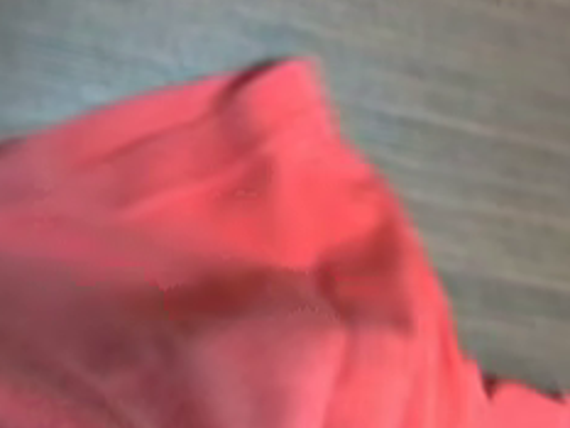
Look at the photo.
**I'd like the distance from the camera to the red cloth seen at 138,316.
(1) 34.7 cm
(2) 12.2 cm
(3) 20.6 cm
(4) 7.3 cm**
3

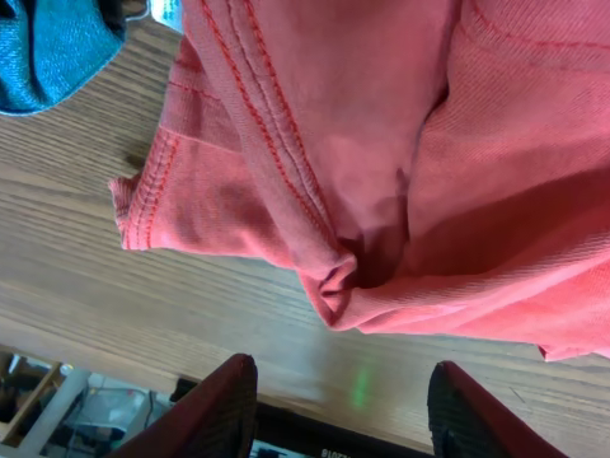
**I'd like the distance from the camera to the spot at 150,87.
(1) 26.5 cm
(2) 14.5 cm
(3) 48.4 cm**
2

